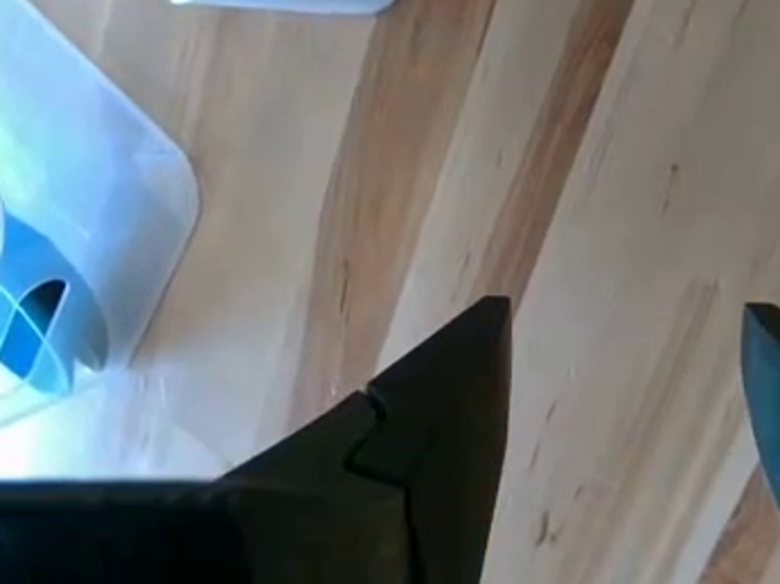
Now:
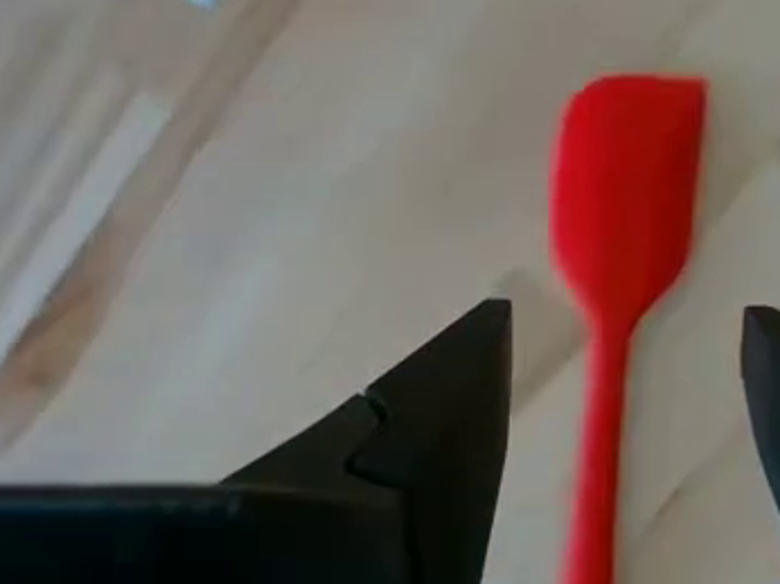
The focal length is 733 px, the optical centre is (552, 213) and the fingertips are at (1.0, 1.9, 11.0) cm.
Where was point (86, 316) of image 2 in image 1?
[767, 530]
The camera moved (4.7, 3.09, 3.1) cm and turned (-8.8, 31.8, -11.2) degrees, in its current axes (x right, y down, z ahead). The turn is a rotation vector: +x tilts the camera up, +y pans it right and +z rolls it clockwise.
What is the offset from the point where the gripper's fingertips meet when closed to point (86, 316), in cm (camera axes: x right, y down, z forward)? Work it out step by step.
Match in image 1: (767, 530)
Lens distortion: small
With the camera's turn undone = (767, 530) rotated by (8.8, -31.8, 11.2) degrees = (297, 400)
Disparity in x = 297 − 86 = 211 px
Pixels from centre = 297 − 552 = -255 px
Depth = (focal length × move right − pixels from centre × move ahead) ÷ disparity = (733 × 4.7 − (-255) × 3.1) ÷ 211 = (3445.1 − (-790.5)) ÷ 211 = 4235.6 ÷ 211 = 20.1 cm
Right of the camera = (x − centre x) × depth ÷ focal length = (86 − 552) × 20.1 ÷ 733 = -12.8 cm
Down from the camera = (y − centre y) × depth ÷ focal length = (316 − 213) × 20.1 ÷ 733 = 2.8 cm
Offset = (right, down, depth) − fingertips = (-12.8, 2.8, 20.1) − (1.0, 1.9, 11.0) = (-13.8, 0.9, 9.1) cm
Between the fingers? no
